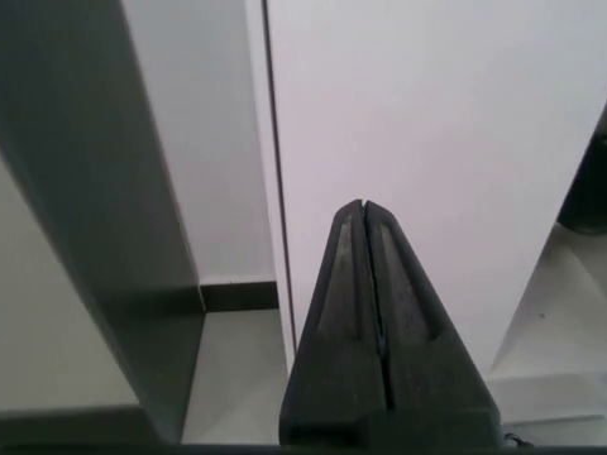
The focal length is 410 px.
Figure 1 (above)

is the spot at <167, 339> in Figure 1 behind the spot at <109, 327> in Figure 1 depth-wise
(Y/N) Y
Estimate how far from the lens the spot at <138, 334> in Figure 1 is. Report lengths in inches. approximately 18 in
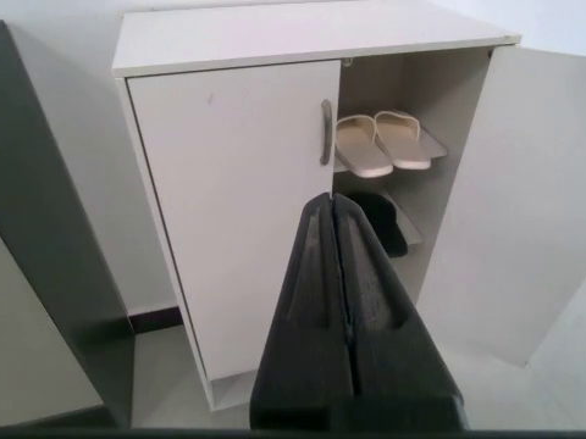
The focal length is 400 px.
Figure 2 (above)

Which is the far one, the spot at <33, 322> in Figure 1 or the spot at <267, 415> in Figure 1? the spot at <267, 415> in Figure 1
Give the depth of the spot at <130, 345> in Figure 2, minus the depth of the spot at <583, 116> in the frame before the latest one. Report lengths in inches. 25 in
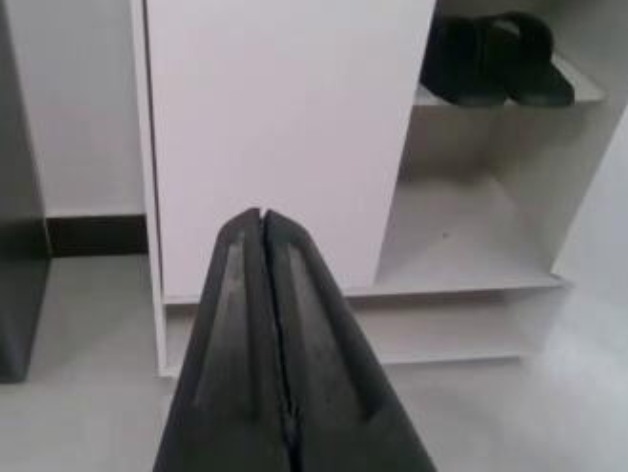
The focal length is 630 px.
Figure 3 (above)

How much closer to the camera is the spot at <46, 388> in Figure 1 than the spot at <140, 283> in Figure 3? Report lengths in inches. 15 in
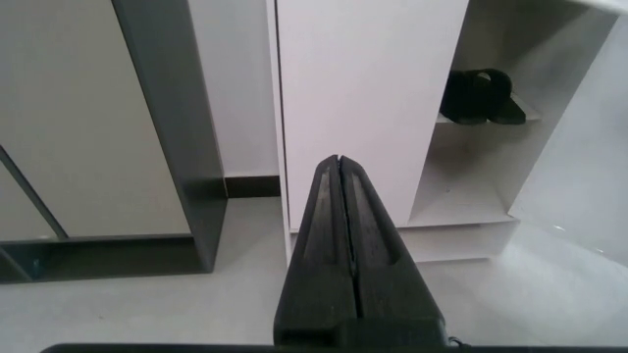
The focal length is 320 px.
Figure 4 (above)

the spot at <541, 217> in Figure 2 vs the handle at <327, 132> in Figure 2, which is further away the spot at <541, 217> in Figure 2
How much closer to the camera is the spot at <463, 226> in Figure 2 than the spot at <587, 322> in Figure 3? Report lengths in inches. 9 in
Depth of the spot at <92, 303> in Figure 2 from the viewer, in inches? approximately 28 in
